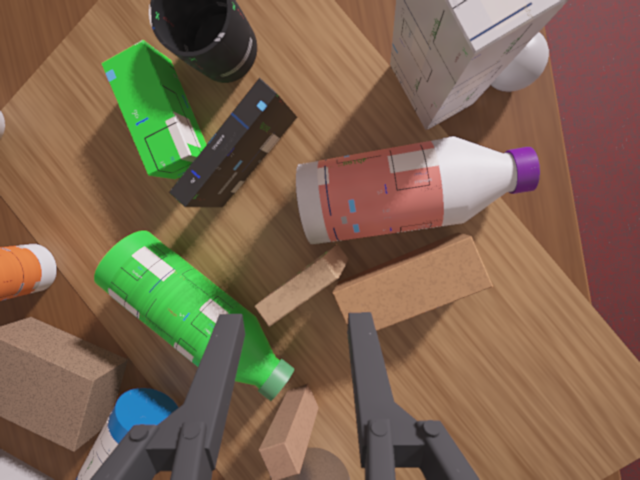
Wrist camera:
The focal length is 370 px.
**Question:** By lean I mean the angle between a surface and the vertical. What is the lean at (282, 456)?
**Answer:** approx. 90°

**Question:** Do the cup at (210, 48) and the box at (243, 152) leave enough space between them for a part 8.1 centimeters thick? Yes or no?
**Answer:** no

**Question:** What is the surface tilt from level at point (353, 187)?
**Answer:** approx. 10°

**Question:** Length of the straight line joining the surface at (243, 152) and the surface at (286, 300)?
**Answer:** approx. 11.2 centimeters

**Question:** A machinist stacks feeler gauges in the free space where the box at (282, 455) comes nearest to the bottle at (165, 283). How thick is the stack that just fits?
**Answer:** approx. 0.9 centimeters

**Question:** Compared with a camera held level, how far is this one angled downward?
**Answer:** approx. 80°

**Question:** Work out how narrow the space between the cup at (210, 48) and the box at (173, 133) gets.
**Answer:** approx. 1.8 centimeters

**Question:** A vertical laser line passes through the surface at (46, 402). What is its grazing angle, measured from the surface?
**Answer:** approx. 90°

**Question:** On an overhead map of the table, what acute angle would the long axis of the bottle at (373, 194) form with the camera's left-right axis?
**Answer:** approx. 9°

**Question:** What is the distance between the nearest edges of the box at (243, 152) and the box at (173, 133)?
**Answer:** approx. 1.6 centimeters

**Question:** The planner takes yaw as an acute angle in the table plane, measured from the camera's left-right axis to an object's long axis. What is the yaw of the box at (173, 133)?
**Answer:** approx. 67°

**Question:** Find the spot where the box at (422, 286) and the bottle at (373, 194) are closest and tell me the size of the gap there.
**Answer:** approx. 0.9 centimeters

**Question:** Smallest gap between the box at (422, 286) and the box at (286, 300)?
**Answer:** approx. 1.0 centimeters

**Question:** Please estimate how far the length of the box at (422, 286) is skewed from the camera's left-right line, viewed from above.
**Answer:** approx. 24°

